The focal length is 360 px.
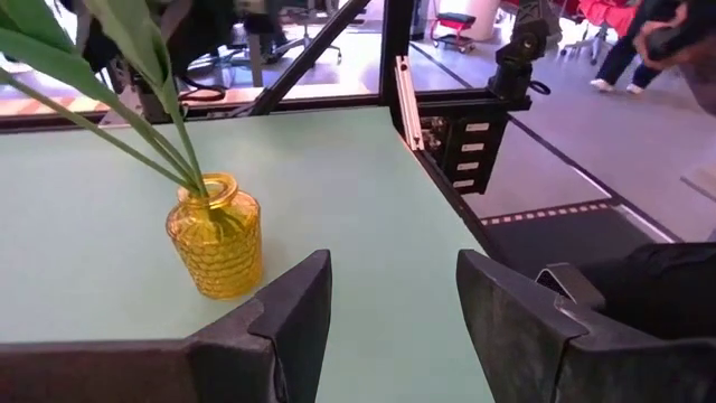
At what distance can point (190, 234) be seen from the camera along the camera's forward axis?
0.901 ft

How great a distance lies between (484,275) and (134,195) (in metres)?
0.443

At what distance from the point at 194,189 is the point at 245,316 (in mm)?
234

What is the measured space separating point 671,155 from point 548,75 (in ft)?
4.927

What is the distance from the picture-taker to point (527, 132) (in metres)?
2.512

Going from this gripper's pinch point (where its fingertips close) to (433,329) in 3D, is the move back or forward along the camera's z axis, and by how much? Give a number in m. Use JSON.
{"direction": "forward", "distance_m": 0.191}

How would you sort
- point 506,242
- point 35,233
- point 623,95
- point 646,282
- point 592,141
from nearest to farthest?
point 35,233 → point 646,282 → point 506,242 → point 592,141 → point 623,95

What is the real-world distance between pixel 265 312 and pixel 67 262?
375mm

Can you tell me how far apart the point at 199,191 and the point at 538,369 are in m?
0.259

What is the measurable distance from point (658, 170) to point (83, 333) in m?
2.764

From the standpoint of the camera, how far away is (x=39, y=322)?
0.943 ft

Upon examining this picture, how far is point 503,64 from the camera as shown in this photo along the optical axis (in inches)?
25.35

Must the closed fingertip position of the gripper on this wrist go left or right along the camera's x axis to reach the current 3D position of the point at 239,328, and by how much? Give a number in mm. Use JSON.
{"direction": "left", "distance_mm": 31}

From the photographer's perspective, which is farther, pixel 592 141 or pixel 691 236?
pixel 592 141

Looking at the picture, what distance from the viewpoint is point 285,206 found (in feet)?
1.370

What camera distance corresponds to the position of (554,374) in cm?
6.1

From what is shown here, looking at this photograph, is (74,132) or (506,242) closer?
(74,132)

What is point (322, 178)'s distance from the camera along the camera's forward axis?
46.7 centimetres

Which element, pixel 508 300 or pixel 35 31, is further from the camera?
pixel 35 31

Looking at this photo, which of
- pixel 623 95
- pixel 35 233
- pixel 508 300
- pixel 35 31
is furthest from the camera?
pixel 623 95

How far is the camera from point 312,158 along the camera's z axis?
1.643ft

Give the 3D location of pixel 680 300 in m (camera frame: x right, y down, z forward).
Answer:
(0.543, 0.162, 0.609)

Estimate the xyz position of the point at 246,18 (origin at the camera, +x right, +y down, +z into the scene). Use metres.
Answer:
(-0.094, -0.153, 0.295)

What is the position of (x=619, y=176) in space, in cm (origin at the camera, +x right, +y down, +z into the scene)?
(150.2, -16.8, 209.2)

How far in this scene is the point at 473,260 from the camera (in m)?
0.096

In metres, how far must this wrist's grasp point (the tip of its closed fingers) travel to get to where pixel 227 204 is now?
0.207

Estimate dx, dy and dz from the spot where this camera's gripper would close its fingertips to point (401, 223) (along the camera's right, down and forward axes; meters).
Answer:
(0.034, 0.001, 0.297)
